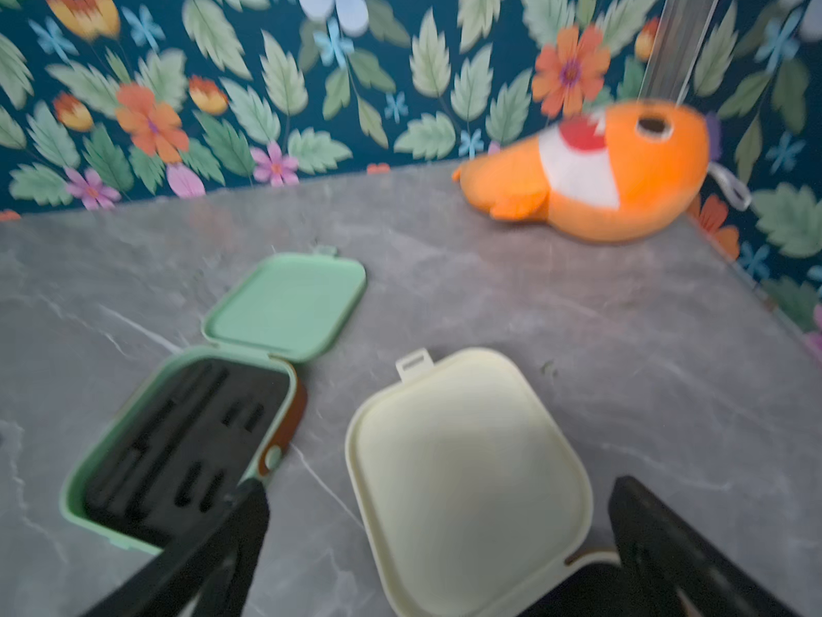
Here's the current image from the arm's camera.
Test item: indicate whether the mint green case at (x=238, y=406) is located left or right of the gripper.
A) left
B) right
A) left
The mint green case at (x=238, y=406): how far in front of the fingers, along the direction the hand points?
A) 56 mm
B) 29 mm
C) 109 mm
C) 109 mm
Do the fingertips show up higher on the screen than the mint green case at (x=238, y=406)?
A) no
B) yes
A) no
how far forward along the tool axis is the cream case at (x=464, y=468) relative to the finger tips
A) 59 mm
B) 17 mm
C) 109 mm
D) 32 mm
A) 59 mm
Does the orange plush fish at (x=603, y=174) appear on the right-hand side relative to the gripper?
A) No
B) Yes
B) Yes
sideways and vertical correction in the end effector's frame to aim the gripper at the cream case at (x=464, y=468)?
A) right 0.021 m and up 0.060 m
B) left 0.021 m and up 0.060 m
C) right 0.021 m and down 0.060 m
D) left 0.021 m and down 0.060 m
C) right 0.021 m and down 0.060 m
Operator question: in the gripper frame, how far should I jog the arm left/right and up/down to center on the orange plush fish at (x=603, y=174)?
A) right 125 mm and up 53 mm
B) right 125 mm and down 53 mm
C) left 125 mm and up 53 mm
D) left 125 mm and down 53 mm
A) right 125 mm and up 53 mm
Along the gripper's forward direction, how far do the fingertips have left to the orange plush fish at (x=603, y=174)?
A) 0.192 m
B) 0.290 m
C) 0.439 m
A) 0.192 m
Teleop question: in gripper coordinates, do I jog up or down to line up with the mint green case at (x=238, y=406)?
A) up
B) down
B) down
